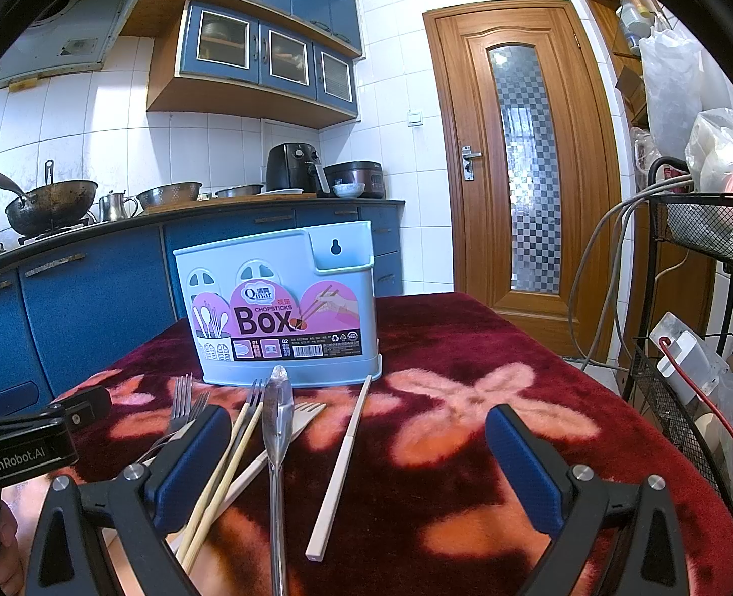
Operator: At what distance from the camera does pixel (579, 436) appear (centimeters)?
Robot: 14.8cm
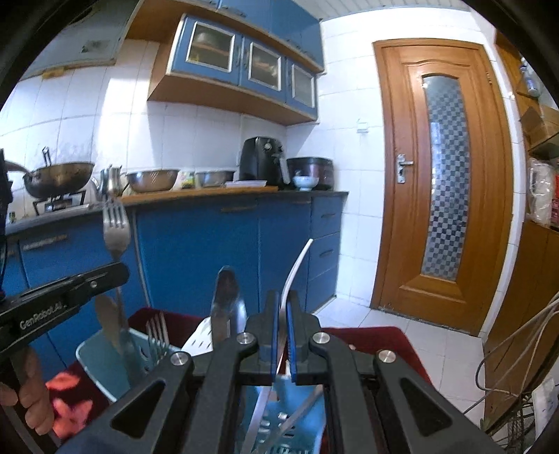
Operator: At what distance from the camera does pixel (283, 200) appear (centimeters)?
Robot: 94.5cm
